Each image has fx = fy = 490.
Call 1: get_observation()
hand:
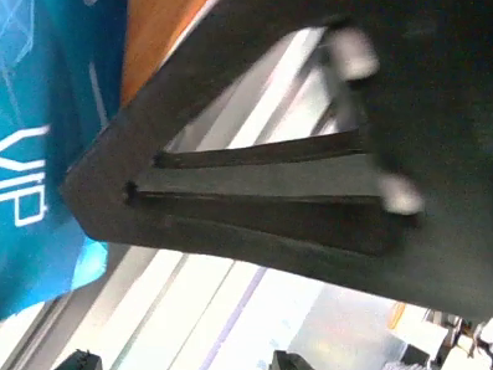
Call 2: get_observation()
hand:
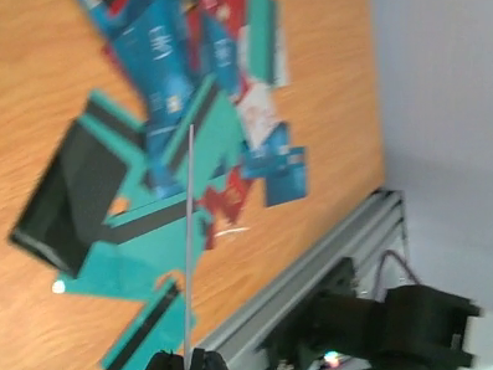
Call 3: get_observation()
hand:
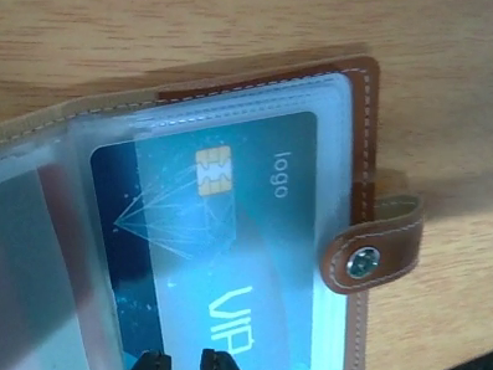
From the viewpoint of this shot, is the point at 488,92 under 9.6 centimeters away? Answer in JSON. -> {"answer": false}
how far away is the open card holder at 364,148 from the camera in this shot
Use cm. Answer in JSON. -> {"answer_cm": 13.3}
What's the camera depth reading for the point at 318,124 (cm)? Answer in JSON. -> {"answer_cm": 11.7}
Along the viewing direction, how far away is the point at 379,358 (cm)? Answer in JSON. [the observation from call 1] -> {"answer_cm": 46.3}
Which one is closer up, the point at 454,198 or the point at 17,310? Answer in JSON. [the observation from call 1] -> {"answer": "point at 454,198"}
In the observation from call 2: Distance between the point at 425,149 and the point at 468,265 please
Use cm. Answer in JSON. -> {"answer_cm": 19.1}
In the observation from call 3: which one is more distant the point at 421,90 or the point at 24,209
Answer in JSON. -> {"answer": "point at 421,90"}
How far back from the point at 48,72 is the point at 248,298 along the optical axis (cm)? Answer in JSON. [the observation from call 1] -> {"answer_cm": 10.1}
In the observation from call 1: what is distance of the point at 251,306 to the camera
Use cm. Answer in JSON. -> {"answer_cm": 19.5}
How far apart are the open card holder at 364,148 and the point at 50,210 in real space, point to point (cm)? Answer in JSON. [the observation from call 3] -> {"answer_cm": 8.2}
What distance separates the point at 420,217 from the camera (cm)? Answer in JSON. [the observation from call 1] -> {"answer_cm": 7.0}
